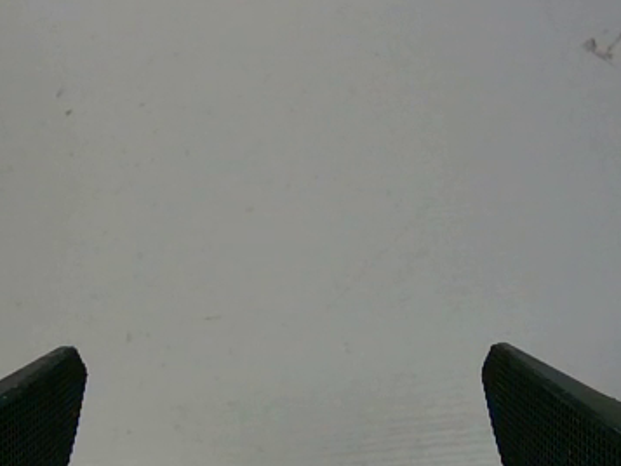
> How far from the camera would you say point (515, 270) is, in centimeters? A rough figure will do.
44 centimeters, roughly.
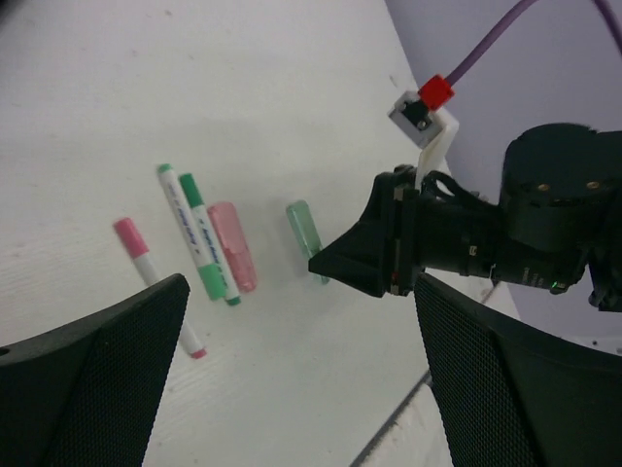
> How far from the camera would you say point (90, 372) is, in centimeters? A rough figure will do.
9 centimeters, roughly.
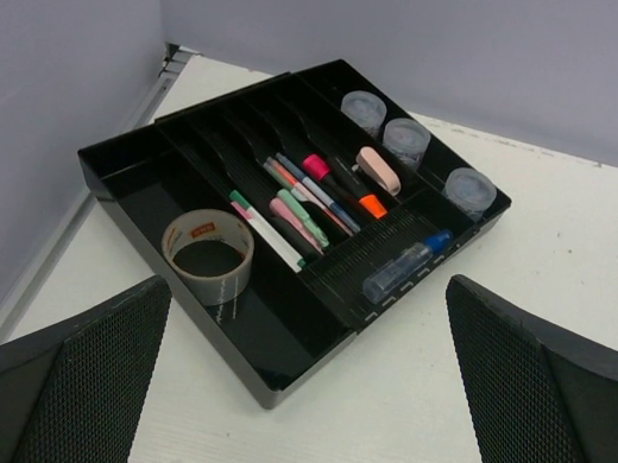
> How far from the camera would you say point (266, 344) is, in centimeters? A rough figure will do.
43 centimeters, roughly.
